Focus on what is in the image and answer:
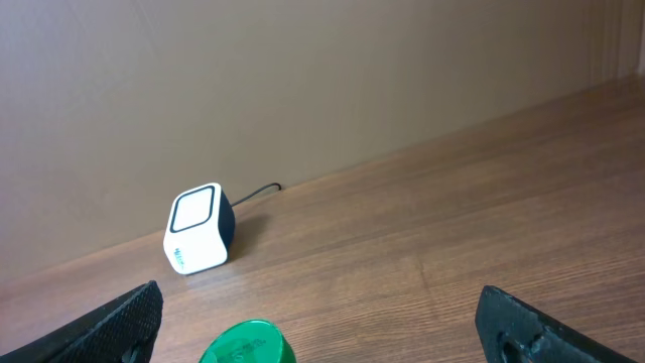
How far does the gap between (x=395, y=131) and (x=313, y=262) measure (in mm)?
309

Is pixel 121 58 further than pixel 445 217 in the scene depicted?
Yes

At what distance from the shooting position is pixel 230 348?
0.737 ft

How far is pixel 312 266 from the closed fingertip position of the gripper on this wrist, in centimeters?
32.2

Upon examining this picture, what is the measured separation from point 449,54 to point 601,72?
0.893ft

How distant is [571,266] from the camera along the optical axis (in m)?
0.283

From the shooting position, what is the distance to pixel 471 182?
44.9 cm

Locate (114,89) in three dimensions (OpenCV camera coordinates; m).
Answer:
(-0.355, -0.157, 0.561)

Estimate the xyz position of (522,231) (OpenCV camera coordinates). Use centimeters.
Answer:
(21.2, 5.3, 33.8)

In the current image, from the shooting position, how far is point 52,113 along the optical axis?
22.73 inches

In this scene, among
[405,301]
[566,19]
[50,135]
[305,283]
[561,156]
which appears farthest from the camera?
[50,135]

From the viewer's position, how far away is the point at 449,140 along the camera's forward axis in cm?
58.2

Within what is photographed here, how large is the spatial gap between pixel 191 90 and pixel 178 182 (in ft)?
0.610

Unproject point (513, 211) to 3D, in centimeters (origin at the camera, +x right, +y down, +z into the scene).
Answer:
(22.1, 3.5, 37.0)

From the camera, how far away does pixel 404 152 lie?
1.983 ft

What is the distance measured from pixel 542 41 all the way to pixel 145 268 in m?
0.774

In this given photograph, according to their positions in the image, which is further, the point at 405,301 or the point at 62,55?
the point at 62,55

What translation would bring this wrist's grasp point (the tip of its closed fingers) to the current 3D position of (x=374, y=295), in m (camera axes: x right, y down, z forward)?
(0.056, 0.083, 0.237)

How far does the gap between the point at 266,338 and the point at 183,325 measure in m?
0.227

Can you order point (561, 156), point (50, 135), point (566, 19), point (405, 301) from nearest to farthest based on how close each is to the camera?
point (405, 301)
point (561, 156)
point (566, 19)
point (50, 135)

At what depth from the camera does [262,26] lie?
1.715 ft

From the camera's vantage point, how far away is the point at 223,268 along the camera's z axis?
475 mm

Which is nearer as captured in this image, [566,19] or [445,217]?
[445,217]

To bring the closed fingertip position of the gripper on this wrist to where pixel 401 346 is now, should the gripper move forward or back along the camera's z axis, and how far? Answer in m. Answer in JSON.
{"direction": "forward", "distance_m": 0.179}

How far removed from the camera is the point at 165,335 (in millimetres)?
391

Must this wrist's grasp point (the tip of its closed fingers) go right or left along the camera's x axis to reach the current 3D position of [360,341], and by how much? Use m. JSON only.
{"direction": "right", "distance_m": 0.037}

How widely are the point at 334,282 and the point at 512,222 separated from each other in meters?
0.207
